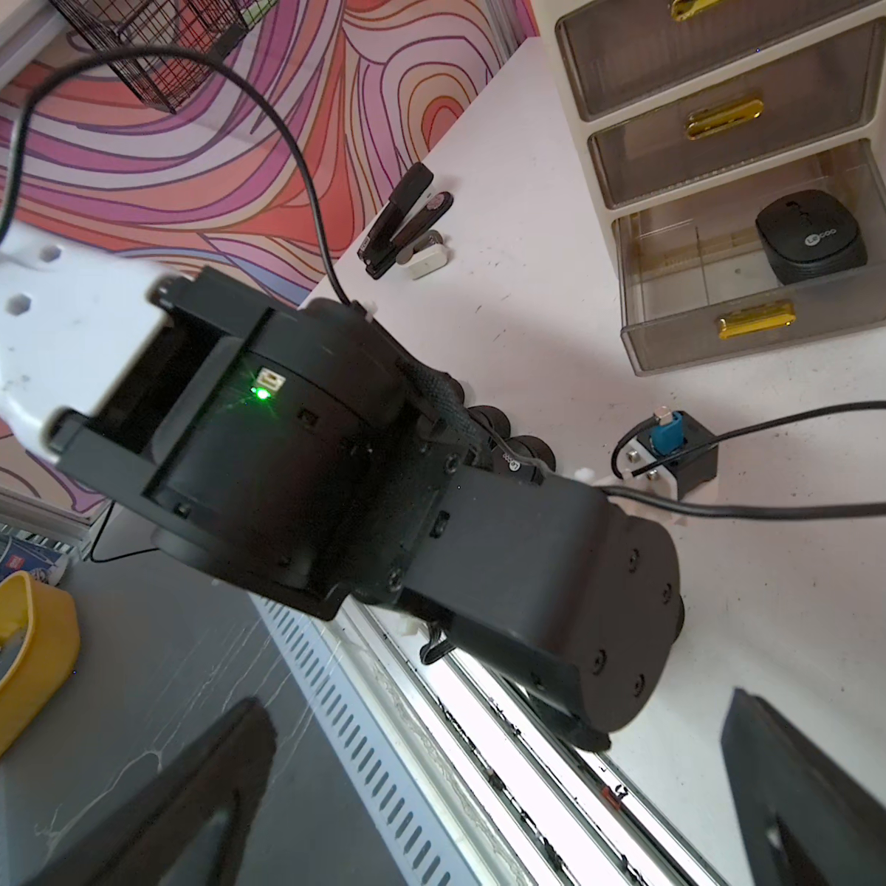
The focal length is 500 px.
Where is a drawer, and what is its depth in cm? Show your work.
Pixel: (805, 97)
Edge pixels: (733, 78), (764, 157)
Size in the image = sqrt((764 - 733)^2 + (157 - 78)^2) = 85 px
Real size: about 6.0 cm
Depth = focal length * real size / size in the image = 500 * 6.0 / 85 = 35.3 cm
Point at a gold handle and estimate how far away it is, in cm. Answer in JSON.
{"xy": [722, 118], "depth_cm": 36.5}
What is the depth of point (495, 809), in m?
0.334
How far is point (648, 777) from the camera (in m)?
0.308
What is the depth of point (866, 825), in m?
0.063
